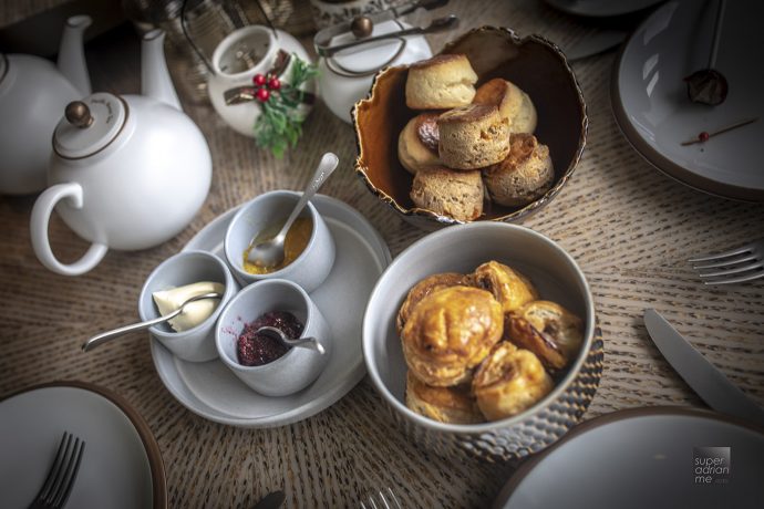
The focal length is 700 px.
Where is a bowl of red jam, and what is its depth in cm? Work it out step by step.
Pixel: (267, 350)
Opposite edges: (246, 287), (298, 391)
Apparent size = sqrt((298 - 246)^2 + (391 - 287)^2) = 116 px
Physical size: about 8.3 cm
Distance from the camera = focal length * physical size / apparent size = 700 * 8.3 / 116 = 50.1 cm
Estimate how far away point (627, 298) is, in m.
0.492
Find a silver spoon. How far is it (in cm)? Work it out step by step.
Pixel: (143, 324)
Opposite edges: (82, 348), (220, 293)
Apparent size = sqrt((220 - 82)^2 + (348 - 293)^2) = 149 px
Physical size: about 10.8 cm
Distance from the camera = focal length * physical size / apparent size = 700 * 10.8 / 149 = 50.7 cm
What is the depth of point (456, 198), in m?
0.506
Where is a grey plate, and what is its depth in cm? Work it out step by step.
Pixel: (332, 303)
Opposite edges: (206, 416), (379, 235)
Apparent size = sqrt((379 - 206)^2 + (416 - 235)^2) = 250 px
Physical size: about 19.2 cm
Distance from the camera = focal length * physical size / apparent size = 700 * 19.2 / 250 = 53.8 cm
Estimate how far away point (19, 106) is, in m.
0.603
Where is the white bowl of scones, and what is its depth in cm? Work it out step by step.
Pixel: (483, 341)
Opposite edges: (403, 252), (565, 432)
Apparent size = sqrt((565 - 403)^2 + (432 - 252)^2) = 242 px
Physical size: about 14.4 cm
Distance from the camera = focal length * physical size / apparent size = 700 * 14.4 / 242 = 41.7 cm
